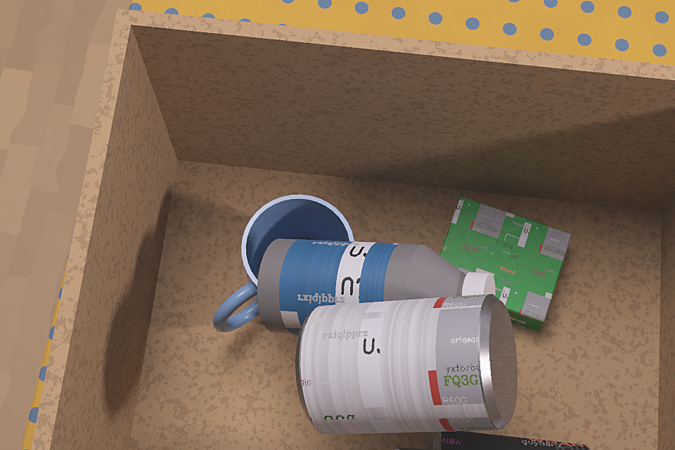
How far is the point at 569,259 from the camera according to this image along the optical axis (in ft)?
2.79

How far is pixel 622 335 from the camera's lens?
0.83m

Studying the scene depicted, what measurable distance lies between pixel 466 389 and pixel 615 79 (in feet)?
0.71

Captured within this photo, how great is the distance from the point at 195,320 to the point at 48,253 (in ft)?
2.65

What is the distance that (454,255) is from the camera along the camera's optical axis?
81.9 centimetres

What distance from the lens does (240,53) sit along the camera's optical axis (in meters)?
0.69

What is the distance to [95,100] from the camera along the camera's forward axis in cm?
165.4

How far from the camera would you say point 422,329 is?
59.2 cm

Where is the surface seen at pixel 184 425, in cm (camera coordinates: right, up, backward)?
(-11.1, -14.5, -80.6)

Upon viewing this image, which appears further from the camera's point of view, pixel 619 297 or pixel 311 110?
pixel 619 297

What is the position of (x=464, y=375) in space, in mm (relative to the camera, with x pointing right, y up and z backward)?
(66, -78, -576)

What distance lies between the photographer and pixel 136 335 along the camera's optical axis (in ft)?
2.57

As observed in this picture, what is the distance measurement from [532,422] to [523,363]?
44mm

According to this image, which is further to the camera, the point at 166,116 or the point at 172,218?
the point at 172,218

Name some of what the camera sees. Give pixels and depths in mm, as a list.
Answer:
- bottle (352, 278): 667 mm

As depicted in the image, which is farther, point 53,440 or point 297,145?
point 297,145

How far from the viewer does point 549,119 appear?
28.64 inches

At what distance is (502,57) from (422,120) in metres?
0.10
